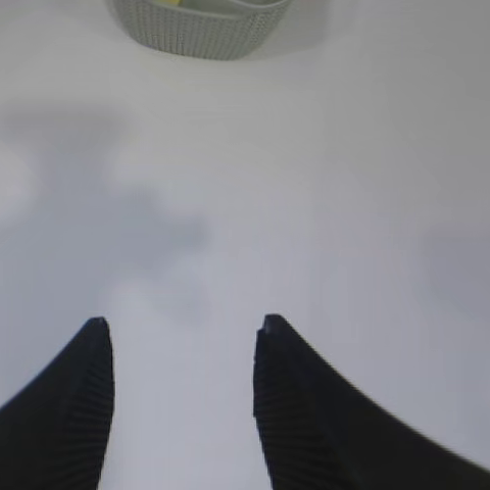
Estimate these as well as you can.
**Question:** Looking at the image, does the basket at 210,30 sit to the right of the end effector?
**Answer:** Yes.

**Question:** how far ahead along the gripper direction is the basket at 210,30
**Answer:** 31.5 centimetres ahead.

